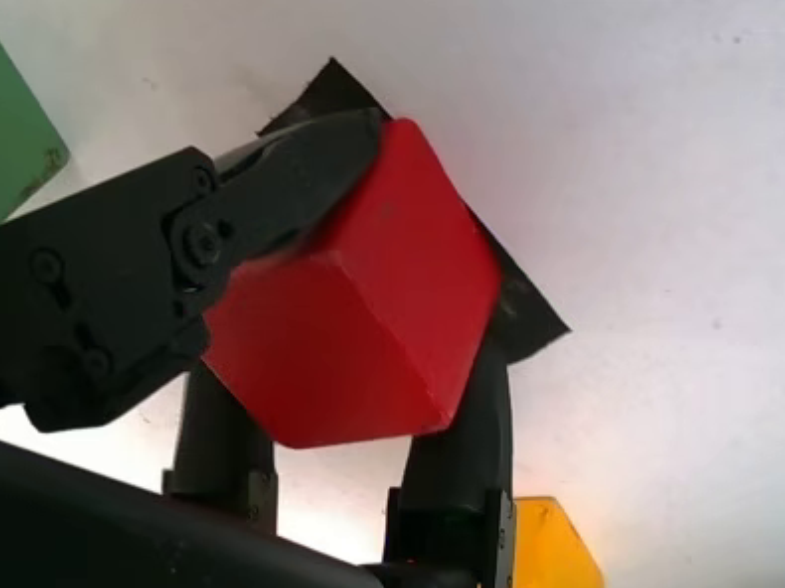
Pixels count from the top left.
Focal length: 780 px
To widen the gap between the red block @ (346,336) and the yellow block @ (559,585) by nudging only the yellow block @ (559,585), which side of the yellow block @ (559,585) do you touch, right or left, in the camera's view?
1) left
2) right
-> 1
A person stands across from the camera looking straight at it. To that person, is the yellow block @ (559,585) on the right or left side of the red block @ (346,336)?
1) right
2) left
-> 2
